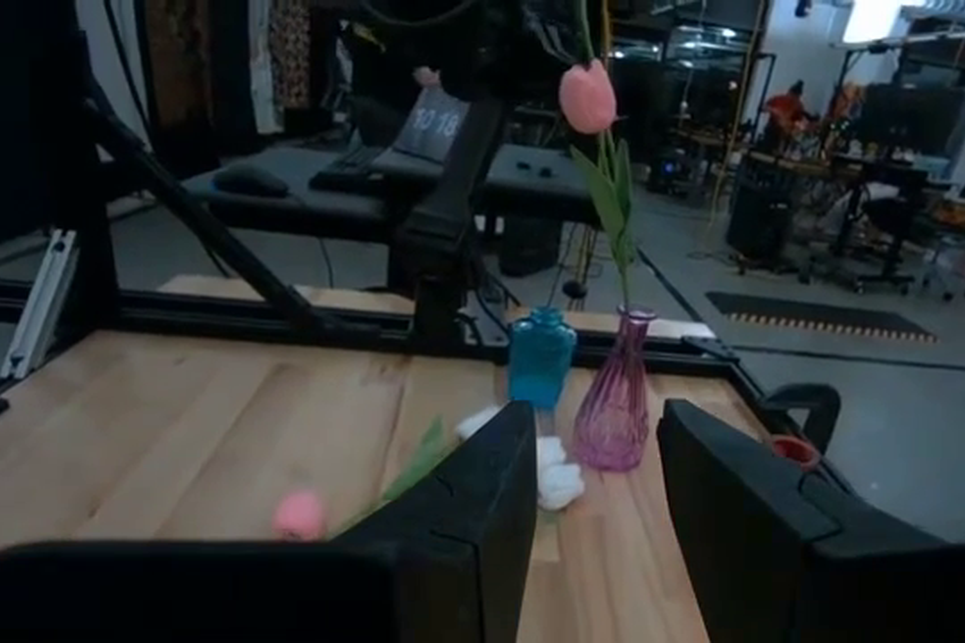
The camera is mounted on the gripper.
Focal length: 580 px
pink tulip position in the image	(588, 97)
